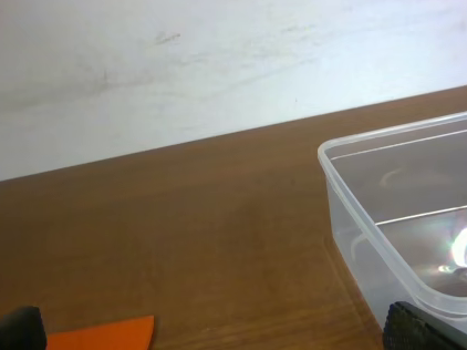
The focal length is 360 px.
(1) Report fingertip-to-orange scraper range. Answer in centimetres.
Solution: Approx. 22.7 cm
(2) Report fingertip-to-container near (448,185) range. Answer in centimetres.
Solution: Approx. 32.9 cm
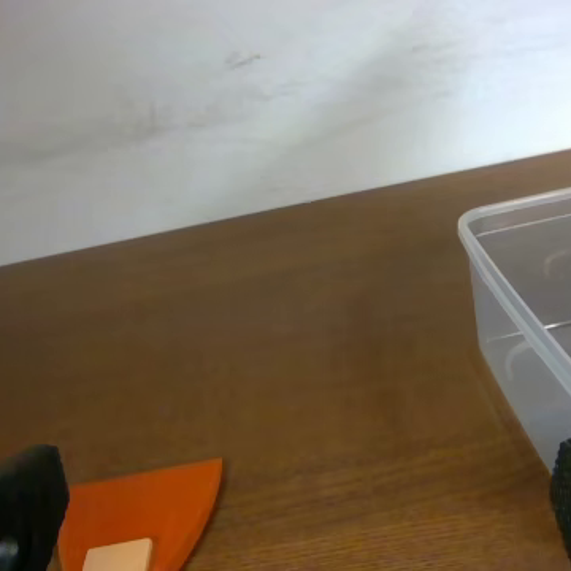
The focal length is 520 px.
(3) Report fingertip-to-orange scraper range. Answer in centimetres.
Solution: Approx. 23.0 cm
